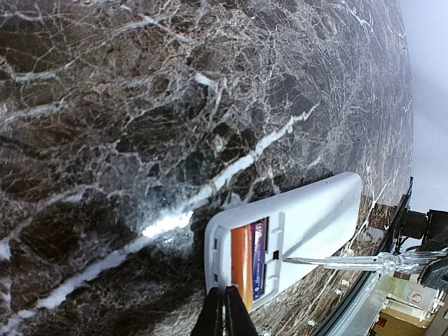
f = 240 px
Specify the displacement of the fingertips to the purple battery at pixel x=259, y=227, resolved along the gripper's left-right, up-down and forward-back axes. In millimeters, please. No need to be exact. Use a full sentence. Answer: For the tool tip to get to the purple battery at pixel x=259, y=227, move it 15 mm to the right, 25 mm up and 16 mm forward.
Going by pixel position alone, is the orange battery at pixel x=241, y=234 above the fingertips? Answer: Yes.
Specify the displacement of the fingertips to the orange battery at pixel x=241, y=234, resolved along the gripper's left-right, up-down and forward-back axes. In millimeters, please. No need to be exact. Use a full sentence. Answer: For the tool tip to get to the orange battery at pixel x=241, y=234, move it 7 mm to the right, 26 mm up and 10 mm forward.
